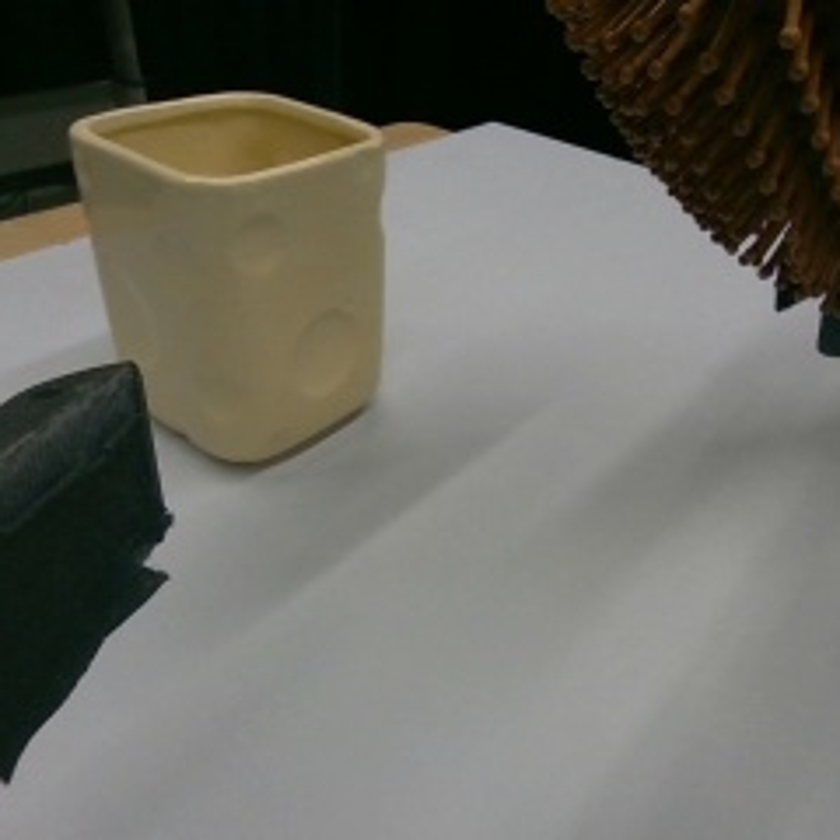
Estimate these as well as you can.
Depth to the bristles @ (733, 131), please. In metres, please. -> 0.141 m
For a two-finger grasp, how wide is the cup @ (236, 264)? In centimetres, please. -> 9.8 cm
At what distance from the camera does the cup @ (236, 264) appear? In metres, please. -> 0.228 m
